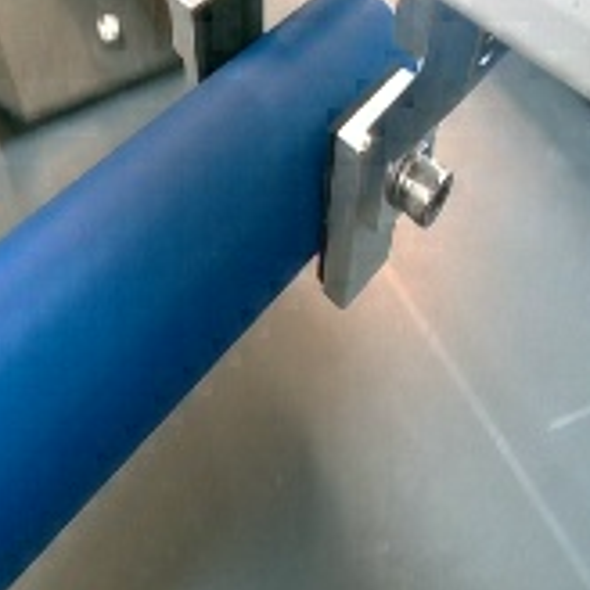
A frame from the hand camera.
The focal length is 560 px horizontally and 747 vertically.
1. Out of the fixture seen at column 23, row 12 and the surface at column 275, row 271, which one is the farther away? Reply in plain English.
Between the fixture seen at column 23, row 12 and the surface at column 275, row 271, the greater distance from the camera belongs to the fixture seen at column 23, row 12.
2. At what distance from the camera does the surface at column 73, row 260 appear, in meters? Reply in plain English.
Relative to the camera, the surface at column 73, row 260 sits at a depth of 0.095 meters.
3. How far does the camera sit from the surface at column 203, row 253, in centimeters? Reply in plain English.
The estimated depth of the surface at column 203, row 253 from the camera is 10.4 centimeters.
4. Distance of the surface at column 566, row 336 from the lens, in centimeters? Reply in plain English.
The surface at column 566, row 336 has a depth from the camera of 19.6 centimeters.
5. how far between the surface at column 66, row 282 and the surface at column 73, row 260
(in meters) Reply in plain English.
The segment joining the surface at column 66, row 282 and the surface at column 73, row 260 has a length of 0.003 meters.
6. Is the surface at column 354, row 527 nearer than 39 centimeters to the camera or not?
yes
